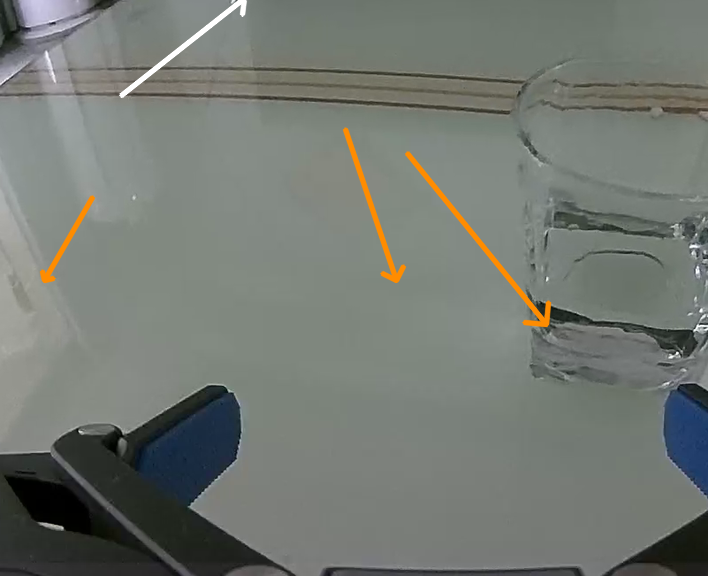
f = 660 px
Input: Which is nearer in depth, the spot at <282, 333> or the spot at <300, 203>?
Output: spot at <282, 333>
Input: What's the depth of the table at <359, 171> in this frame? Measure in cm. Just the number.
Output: 38.8
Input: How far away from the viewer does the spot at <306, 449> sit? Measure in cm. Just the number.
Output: 24.9
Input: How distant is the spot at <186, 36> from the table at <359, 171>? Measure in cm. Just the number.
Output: 31.0
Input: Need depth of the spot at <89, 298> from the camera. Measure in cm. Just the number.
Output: 33.1
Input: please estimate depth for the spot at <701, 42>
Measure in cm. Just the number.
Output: 48.3
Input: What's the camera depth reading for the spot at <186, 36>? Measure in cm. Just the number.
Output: 59.0
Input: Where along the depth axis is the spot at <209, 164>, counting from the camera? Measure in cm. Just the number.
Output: 41.4
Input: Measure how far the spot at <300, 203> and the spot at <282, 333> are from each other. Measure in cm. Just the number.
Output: 9.8
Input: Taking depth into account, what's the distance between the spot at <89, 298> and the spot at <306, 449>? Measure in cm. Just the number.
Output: 15.5
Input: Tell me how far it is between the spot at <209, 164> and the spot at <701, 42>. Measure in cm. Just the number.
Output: 41.3
